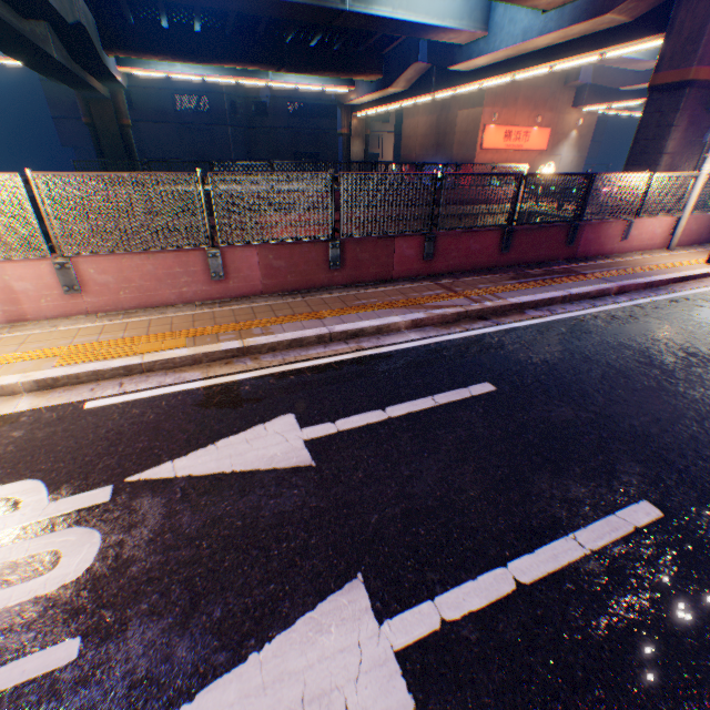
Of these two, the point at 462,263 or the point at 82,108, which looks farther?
the point at 82,108

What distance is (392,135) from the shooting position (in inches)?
1903

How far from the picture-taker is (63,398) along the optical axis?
4.49 m

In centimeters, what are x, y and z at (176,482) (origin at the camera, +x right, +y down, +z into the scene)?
(-170, 121, 338)

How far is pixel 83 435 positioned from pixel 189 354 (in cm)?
162

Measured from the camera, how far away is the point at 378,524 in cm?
302

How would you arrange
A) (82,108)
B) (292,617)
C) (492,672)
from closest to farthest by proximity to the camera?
(492,672)
(292,617)
(82,108)

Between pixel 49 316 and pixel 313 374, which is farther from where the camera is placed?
pixel 49 316

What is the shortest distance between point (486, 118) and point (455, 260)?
2496 cm

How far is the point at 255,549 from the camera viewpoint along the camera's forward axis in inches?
110

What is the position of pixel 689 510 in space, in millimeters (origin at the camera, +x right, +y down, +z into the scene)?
(2987, 1392, 3170)

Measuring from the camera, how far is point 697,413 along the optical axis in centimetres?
441

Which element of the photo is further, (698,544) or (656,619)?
(698,544)

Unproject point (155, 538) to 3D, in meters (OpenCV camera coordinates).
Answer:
(-1.61, 1.49, 2.88)

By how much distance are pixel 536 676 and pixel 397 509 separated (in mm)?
1356

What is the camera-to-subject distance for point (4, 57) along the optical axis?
2233 centimetres

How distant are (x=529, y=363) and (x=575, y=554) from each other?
3.17m

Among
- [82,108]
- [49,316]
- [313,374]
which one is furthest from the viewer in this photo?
[82,108]

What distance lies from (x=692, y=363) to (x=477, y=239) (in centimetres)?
490

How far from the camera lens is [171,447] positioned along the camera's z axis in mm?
3779

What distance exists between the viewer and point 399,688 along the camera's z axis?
6.82 feet

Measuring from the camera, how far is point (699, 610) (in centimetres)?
246

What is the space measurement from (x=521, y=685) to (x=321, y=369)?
3858 mm
